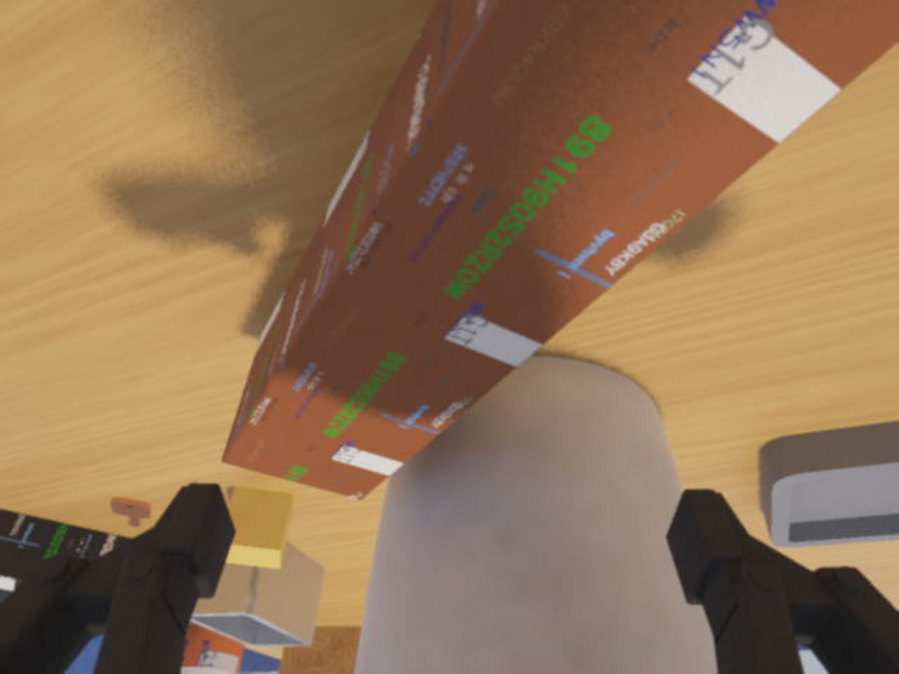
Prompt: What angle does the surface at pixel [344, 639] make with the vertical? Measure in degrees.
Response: 0

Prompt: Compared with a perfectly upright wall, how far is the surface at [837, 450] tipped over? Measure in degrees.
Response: 0

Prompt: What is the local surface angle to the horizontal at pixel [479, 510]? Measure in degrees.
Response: 88

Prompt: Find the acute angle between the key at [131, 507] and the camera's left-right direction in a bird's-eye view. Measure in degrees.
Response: 71

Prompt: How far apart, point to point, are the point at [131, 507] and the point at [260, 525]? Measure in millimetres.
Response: 90

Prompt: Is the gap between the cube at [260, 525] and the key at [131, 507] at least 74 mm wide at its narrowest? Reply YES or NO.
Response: NO.

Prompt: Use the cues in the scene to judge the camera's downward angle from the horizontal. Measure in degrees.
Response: 39

